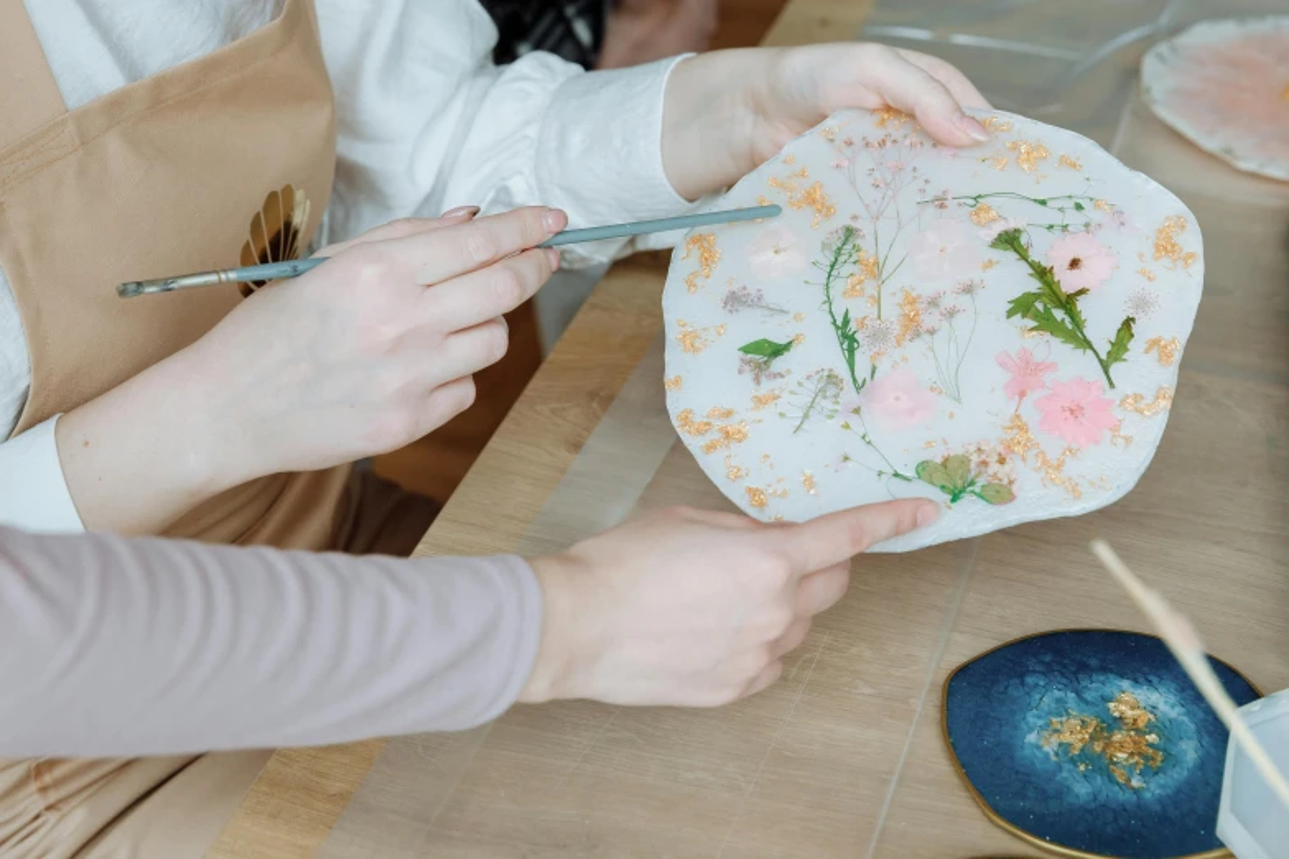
Could you tell me the width of the round white resin plate at (930, 328), in centimetres? Roughly is fine. Say it as you would aloud. Answer: Seventeen centimetres
Planning a pinch grasp on the blue ceramic dish: how wide is it, in centimetres? Roughly is fine. Say it as you would aloud. Answer: Eight centimetres
Before I go further, how long is the paintbrush at (557, 241), in centimetres? Roughly is fine. Say it as you would aloud. Answer: Twenty centimetres
